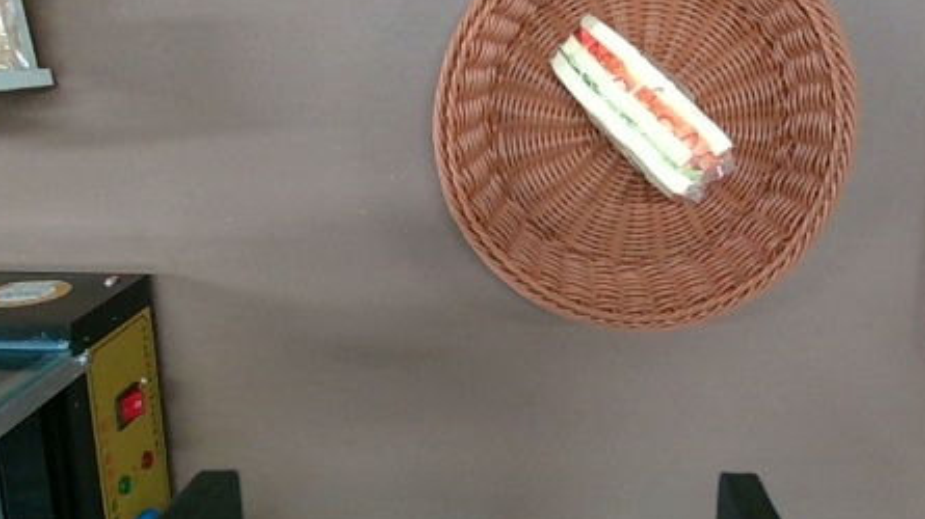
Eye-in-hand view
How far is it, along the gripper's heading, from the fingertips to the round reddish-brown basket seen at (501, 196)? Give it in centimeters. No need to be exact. 45 centimeters
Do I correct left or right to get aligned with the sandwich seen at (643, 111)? right
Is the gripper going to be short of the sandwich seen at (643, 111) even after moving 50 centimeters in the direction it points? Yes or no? no
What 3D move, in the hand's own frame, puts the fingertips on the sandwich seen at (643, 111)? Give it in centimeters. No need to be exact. right: 8 centimeters; up: 7 centimeters; forward: 37 centimeters
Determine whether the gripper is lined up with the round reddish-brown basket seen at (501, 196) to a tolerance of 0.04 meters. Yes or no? yes
